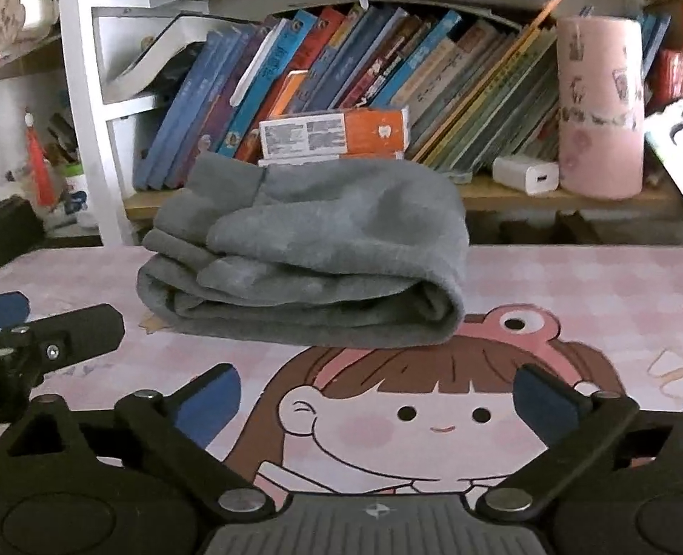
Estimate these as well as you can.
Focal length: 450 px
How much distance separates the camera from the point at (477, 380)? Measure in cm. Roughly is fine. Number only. 23
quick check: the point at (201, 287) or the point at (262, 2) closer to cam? point at (201, 287)
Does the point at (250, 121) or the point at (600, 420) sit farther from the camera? point at (250, 121)
